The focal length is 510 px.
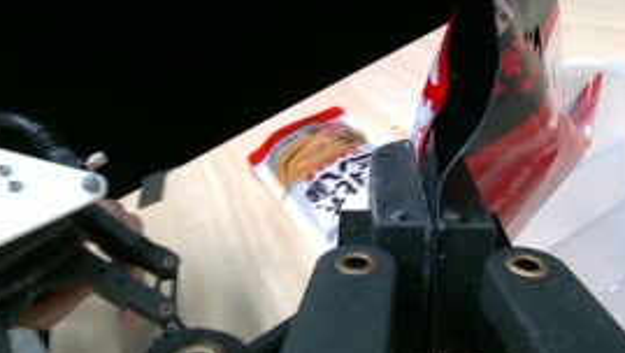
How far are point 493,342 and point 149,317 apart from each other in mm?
206

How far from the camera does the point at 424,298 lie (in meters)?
0.079

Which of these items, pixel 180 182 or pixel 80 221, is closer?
pixel 80 221

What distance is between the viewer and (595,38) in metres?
0.402

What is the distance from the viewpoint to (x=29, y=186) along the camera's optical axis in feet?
0.619

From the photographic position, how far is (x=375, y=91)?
46.0cm

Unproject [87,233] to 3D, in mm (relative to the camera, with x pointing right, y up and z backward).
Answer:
(-104, -26, -248)

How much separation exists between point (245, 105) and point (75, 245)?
33.47 inches

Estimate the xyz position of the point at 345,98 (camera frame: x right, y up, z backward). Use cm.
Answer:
(3.2, 7.4, -47.1)

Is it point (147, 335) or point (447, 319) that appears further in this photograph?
point (147, 335)

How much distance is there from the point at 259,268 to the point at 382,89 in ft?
0.681

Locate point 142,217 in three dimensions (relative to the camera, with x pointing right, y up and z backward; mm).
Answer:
(-140, -33, -441)

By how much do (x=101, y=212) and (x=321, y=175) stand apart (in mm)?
157

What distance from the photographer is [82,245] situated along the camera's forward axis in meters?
0.243

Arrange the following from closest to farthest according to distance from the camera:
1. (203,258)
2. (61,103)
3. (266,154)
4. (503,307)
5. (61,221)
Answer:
(503,307)
(61,221)
(203,258)
(266,154)
(61,103)

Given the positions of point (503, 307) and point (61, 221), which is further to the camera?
point (61, 221)

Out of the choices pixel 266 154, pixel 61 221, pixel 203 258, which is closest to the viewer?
pixel 61 221

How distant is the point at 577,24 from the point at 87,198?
42.2cm

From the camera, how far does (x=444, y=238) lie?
7.5cm

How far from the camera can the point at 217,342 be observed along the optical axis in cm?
6.0

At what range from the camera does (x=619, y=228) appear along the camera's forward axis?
198 millimetres

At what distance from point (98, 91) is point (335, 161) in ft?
2.471

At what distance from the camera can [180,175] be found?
0.473 meters
